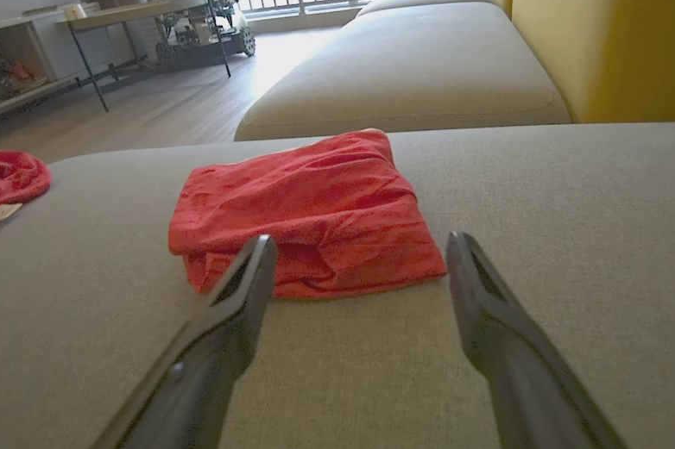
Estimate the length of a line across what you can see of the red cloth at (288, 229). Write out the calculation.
Actual span ≈ 15.3 cm
Edges: (182, 255), (415, 200)
Span in the image = √((415 - 182)² + (255 - 200)²) = 239 px
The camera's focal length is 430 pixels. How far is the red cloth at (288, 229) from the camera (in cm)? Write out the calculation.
Distance = focal length × actual span / span in the image = 430 × 15.3 / 239 = 27.5 cm
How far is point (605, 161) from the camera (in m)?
0.362
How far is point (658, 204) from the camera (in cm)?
29.9
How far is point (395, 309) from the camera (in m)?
0.250
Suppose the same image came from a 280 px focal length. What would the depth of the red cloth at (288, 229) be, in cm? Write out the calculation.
Distance = focal length × actual span / span in the image = 280 × 15.3 / 239 = 17.9 cm
